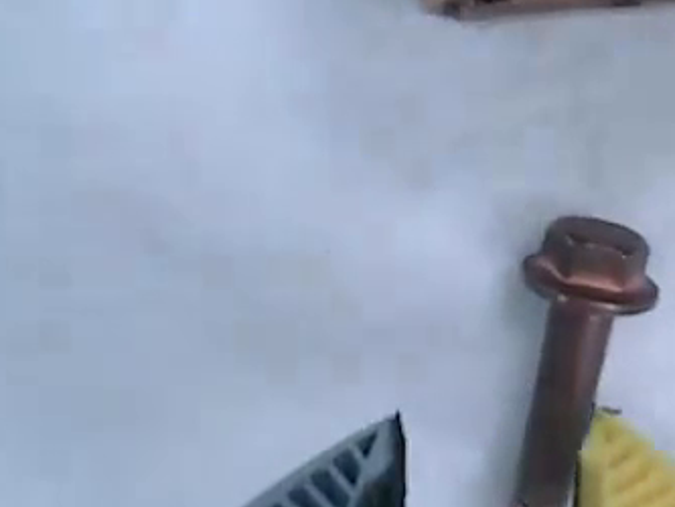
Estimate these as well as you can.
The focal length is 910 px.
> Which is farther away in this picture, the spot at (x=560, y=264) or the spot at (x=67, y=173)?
Between the spot at (x=560, y=264) and the spot at (x=67, y=173), the greater distance from the camera belongs to the spot at (x=67, y=173).
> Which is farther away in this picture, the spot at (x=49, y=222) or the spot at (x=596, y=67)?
Between the spot at (x=49, y=222) and the spot at (x=596, y=67), the greater distance from the camera belongs to the spot at (x=49, y=222).
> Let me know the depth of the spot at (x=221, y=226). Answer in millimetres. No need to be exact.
The range from the camera to the spot at (x=221, y=226) is 156mm.
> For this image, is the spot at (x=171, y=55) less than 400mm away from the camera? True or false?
true
